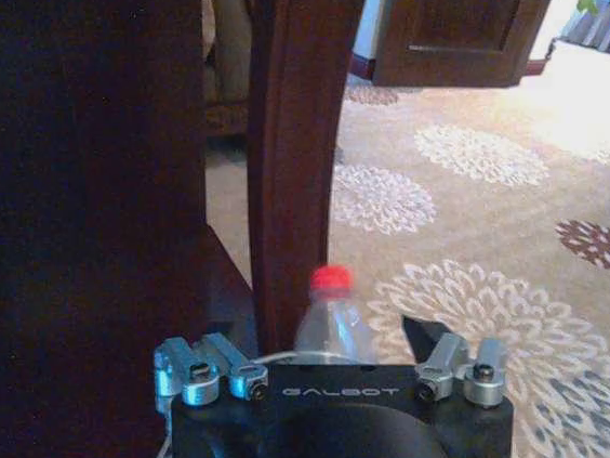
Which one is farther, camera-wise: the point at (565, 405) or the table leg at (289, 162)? The point at (565, 405)
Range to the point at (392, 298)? 80.2 centimetres
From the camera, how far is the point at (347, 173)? 119.1 centimetres
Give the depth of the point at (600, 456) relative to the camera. 58.8 centimetres
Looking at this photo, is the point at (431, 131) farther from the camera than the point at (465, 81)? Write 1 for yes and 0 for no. 0
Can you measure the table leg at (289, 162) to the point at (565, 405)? 61.7 centimetres
